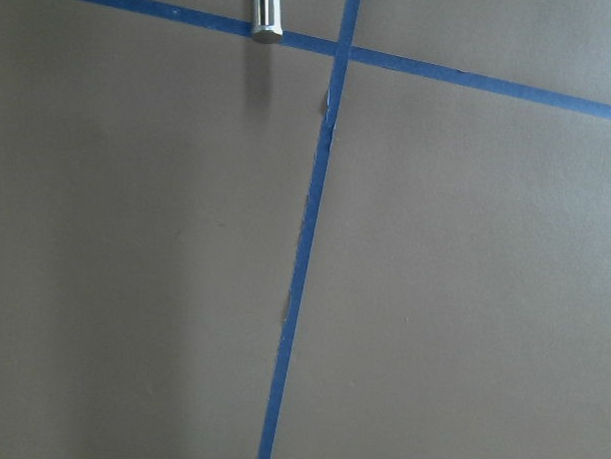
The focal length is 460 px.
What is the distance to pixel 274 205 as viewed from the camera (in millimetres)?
341

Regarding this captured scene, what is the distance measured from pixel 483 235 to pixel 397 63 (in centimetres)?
14.6

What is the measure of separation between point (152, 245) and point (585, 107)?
34.5cm

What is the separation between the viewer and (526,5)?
1.122ft

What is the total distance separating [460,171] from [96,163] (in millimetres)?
265

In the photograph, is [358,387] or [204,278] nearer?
[204,278]

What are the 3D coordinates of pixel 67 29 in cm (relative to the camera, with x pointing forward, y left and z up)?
(31.3, 16.1, 13.5)

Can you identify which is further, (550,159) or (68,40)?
(550,159)

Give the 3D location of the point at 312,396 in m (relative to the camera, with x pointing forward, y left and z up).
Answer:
(0.362, -0.005, -0.130)

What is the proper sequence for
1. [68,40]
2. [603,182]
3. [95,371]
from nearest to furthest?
[68,40], [95,371], [603,182]

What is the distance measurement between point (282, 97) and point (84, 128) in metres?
0.139

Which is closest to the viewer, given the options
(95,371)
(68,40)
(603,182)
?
(68,40)

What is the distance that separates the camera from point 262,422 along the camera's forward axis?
0.361 meters

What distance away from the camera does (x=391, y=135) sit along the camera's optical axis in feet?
1.126

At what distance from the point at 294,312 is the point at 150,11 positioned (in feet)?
0.775

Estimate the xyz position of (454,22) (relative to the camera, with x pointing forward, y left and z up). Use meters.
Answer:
(0.338, -0.109, 0.152)

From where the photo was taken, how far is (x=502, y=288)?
1.205 feet

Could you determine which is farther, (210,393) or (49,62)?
(210,393)

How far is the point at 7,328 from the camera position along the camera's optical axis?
333 mm

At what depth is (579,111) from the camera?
35.6 cm

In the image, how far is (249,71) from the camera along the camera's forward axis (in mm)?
328

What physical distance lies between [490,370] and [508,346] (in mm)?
24

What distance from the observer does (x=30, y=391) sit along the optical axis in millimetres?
340
